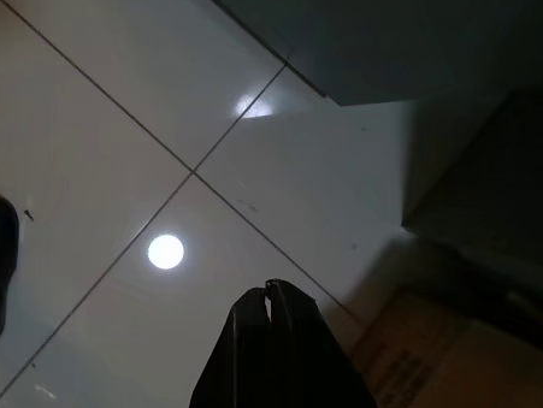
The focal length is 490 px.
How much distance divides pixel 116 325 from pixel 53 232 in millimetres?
155

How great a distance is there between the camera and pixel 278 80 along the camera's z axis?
68.7cm

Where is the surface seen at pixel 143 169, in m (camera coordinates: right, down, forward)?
(-0.172, -0.048, 0.638)

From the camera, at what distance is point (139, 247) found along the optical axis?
65.1cm

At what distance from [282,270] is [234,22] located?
35.2 cm

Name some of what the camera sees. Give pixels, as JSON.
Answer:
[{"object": "cardboard box", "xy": [467, 401]}]

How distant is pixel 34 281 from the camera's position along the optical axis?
0.608 metres

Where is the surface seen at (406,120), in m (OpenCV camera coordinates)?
(0.207, -0.129, 0.776)

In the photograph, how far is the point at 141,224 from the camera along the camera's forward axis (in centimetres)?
64.5

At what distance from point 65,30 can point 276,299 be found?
60.4cm

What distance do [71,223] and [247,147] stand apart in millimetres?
259

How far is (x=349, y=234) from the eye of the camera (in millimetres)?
752

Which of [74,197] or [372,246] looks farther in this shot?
[372,246]

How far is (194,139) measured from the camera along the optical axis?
656 millimetres

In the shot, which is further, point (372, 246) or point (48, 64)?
point (372, 246)

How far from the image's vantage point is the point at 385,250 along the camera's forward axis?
0.780 m

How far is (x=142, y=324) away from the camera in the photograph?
0.665 metres
